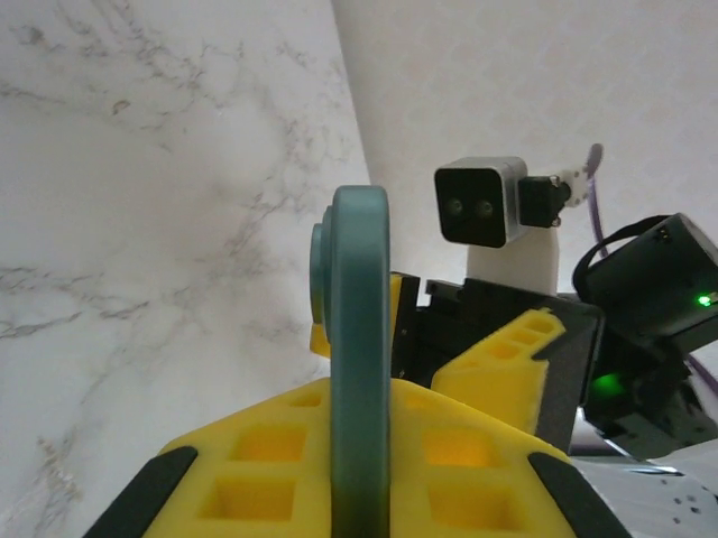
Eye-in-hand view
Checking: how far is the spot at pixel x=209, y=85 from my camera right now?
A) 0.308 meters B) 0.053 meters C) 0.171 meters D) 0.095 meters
A)
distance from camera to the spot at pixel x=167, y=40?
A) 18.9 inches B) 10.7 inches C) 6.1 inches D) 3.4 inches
B)
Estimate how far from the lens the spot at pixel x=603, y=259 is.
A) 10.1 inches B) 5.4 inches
A)
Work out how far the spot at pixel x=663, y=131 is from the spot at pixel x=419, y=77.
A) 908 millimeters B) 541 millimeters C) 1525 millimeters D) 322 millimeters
D)
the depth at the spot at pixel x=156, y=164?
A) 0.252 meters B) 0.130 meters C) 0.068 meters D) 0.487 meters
A)
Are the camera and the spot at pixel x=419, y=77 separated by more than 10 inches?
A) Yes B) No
A)
